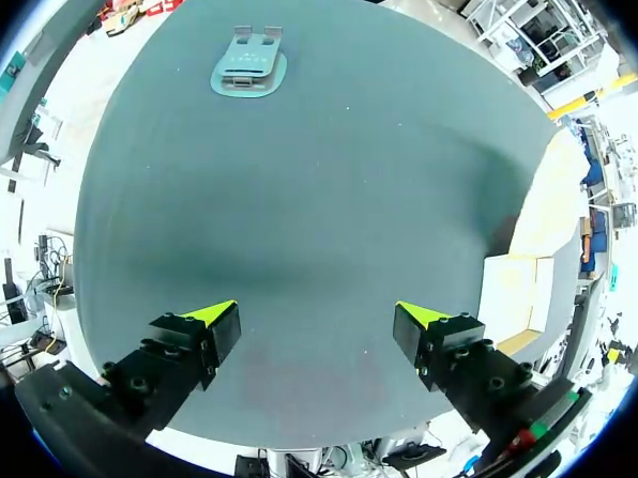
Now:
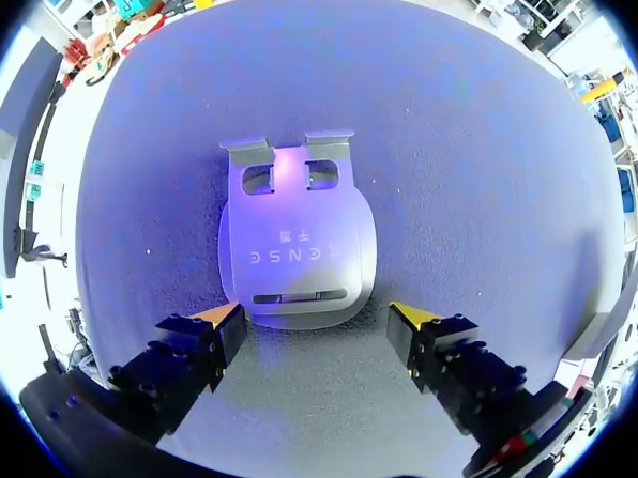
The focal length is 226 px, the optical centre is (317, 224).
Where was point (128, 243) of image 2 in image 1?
[167, 68]
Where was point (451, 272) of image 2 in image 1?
[326, 90]
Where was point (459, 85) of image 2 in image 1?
[362, 32]
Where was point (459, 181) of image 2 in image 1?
[340, 61]
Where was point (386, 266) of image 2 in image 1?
[288, 79]
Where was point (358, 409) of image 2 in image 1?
[254, 153]
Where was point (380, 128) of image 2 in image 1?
[302, 39]
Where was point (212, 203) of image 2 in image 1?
[219, 53]
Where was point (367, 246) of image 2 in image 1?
[280, 70]
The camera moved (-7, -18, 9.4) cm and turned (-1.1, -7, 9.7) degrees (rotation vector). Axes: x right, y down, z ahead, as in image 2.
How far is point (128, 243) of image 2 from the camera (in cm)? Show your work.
Same point in image 1: (167, 68)
Lens distortion: too large to triangulate
Estimated depth ≈ 11.1 cm
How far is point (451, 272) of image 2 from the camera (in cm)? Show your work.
Same point in image 1: (326, 90)
Lens distortion: too large to triangulate
Estimated depth ≈ 11.7 cm
